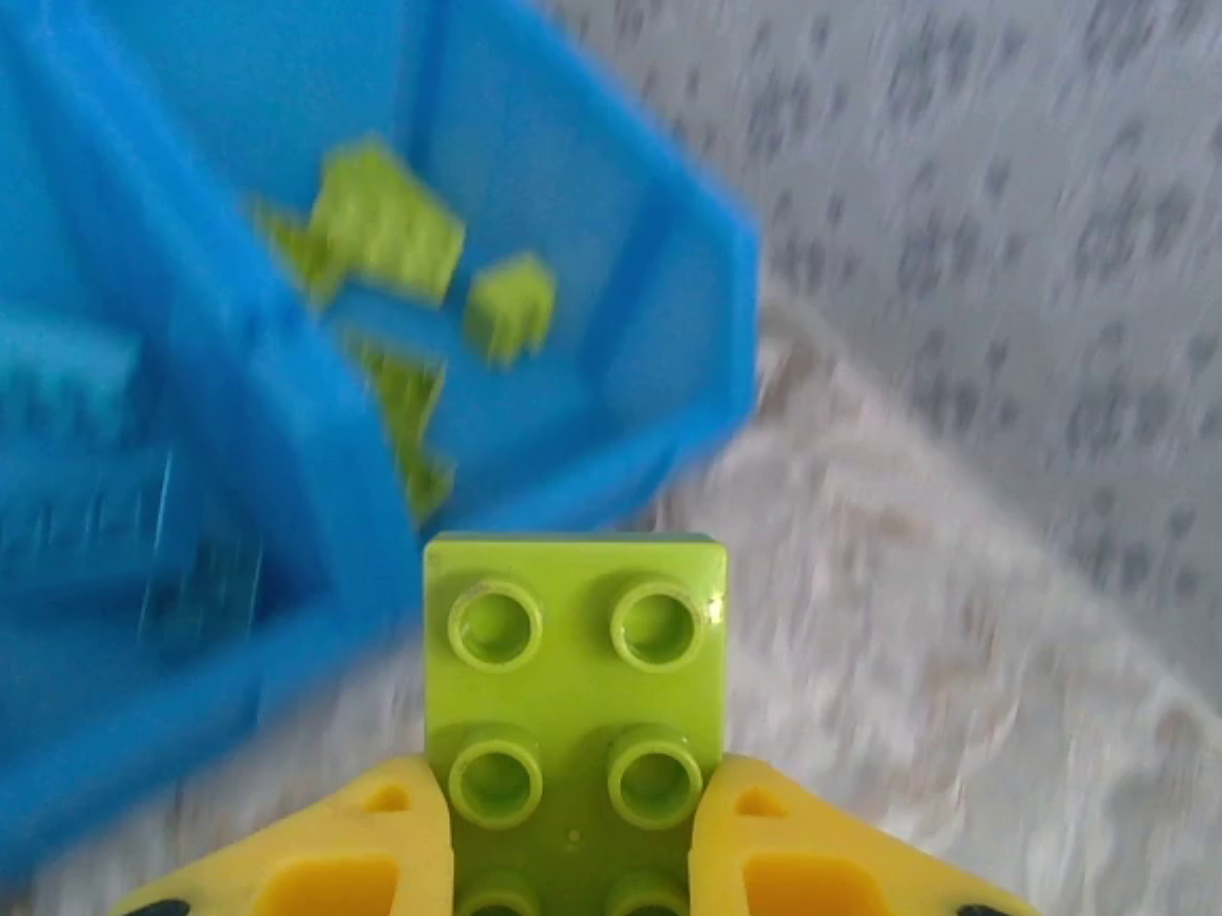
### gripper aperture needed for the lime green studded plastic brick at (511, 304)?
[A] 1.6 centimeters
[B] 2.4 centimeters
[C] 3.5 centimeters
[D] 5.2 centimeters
C

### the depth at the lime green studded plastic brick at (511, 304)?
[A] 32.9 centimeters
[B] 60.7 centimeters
A

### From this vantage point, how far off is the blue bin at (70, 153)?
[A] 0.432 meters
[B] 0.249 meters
B

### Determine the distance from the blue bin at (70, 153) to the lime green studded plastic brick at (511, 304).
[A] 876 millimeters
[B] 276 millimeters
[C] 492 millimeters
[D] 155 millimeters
D

